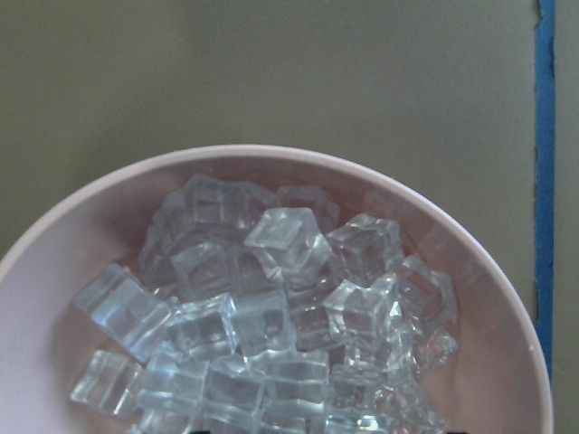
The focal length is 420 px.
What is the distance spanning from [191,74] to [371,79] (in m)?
0.093

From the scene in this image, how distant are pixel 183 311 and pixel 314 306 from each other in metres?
0.054

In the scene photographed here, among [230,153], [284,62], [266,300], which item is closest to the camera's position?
[230,153]

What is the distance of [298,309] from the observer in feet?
0.563

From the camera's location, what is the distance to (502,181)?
0.221m

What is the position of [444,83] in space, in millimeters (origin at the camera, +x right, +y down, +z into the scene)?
(79, -68, 215)

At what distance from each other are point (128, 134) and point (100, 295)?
8.9 cm

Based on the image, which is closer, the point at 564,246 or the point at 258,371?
the point at 258,371

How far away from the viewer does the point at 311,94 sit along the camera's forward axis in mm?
218

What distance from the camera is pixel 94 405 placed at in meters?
0.189

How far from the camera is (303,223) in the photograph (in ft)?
0.513

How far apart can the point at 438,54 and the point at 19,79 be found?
22.0 centimetres

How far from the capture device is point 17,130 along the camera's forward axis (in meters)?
0.226

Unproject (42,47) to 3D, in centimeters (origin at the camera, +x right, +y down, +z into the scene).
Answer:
(-13.0, -8.8, 21.9)

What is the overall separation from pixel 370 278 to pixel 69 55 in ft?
0.627

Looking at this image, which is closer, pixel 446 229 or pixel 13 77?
pixel 446 229

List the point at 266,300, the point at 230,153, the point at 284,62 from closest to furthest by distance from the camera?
the point at 230,153
the point at 266,300
the point at 284,62

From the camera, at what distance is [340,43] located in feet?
0.700

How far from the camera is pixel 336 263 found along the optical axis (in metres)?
0.170

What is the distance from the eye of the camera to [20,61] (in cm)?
22.0

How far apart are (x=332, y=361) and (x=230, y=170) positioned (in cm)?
9.1

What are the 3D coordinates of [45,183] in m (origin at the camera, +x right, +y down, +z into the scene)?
(-0.135, -0.018, 0.230)

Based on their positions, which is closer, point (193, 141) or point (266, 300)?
point (266, 300)
